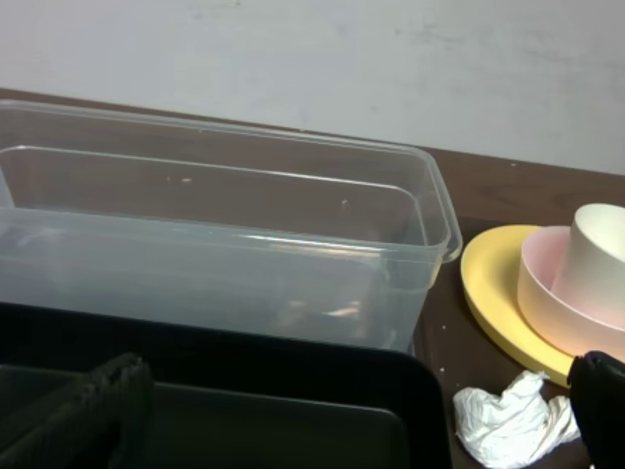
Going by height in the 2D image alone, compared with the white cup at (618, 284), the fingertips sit lower.
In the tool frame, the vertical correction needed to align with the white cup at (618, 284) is 0.094 metres down.
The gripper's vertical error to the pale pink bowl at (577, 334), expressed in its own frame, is 0.134 metres down.
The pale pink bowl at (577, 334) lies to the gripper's right.
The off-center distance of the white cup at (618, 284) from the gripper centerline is 0.164 metres right.
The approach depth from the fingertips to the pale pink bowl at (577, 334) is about 0.170 metres.
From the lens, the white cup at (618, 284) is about 0.289 metres away.
